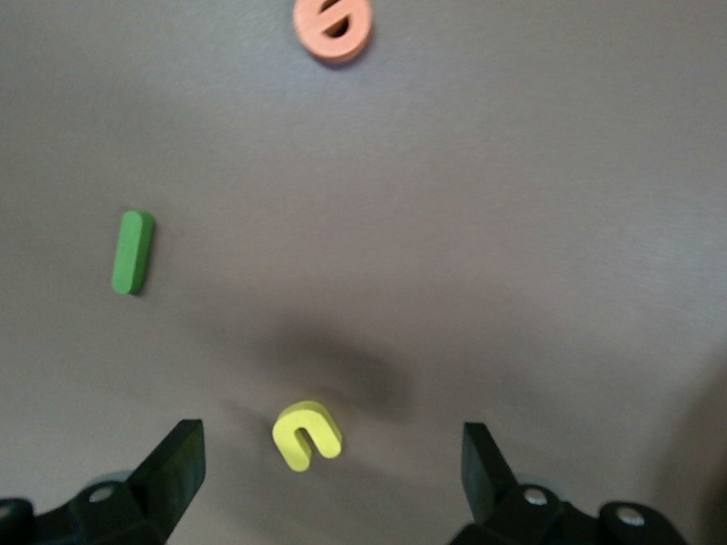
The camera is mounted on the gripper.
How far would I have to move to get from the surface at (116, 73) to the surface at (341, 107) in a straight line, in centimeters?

About 8.4 cm, straight-line.

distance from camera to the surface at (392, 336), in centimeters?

Somewhere near 17.2 cm.

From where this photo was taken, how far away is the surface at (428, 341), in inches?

I'd estimate 6.8 in.

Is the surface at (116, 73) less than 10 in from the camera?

yes

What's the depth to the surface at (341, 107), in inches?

Estimated at 6.3 in.

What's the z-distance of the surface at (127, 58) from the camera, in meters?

That's 0.160 m.

